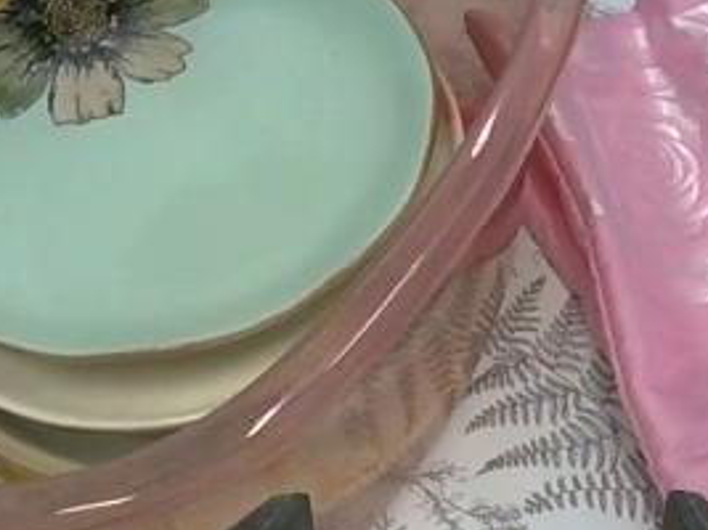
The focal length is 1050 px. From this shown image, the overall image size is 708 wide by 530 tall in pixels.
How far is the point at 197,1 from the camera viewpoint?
1.434ft

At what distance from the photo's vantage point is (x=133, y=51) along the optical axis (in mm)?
429

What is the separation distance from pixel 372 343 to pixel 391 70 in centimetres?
18.0

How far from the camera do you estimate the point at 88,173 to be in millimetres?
393

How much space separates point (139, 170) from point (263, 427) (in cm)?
19.3

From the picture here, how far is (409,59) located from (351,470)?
0.488ft

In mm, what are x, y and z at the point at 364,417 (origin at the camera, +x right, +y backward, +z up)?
(4, -352, -52)

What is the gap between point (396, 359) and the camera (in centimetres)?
34.6

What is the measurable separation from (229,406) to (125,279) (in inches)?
5.57

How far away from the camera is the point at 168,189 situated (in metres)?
0.382

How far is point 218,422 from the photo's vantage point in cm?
21.9

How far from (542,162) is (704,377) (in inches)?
4.46

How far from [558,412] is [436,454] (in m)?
0.049

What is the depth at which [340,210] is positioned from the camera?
0.355 meters

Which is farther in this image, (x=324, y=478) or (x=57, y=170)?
(x=57, y=170)

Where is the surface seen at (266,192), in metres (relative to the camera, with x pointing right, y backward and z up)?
(-0.029, -0.372, 0.024)

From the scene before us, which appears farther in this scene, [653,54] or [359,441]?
[653,54]

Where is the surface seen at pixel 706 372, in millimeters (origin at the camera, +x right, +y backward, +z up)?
(126, -360, -38)

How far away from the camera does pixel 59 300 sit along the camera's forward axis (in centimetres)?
34.8

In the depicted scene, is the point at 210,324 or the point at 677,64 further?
the point at 677,64

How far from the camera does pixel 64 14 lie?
1.435ft

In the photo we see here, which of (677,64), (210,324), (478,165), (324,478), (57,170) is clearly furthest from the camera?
(677,64)

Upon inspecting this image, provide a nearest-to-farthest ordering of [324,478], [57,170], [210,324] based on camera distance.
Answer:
[210,324]
[324,478]
[57,170]
